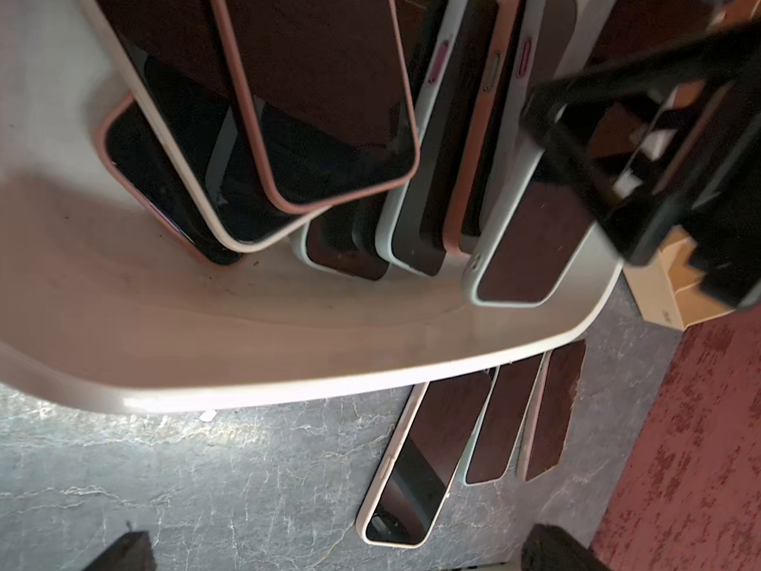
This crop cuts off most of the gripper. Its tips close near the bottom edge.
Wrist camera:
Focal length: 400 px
[request] Compute the left/right, up/down and forward/back components of the move to the pink phone at (309, 29), in the hand frame. (in cm) Format: JSON Use signs: + is right and up and forward.
[reply] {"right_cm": -1.3, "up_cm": 11.4, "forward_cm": 11.9}
[request] left or right of the jaws: the pink-cased phone at (297, 207)
Format: JSON
[reply] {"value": "left"}
[request] How much farther forward along the approach axis is the pink-cased phone at (297, 207) than the fingertips? (in cm) Format: JSON
[reply] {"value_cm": 10.1}
[request] What's the vertical misalignment between the gripper heading and the pink-cased phone at (297, 207), seen in the wrist cam? (in cm) Format: JSON Positive means up.
[reply] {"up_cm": 5.5}
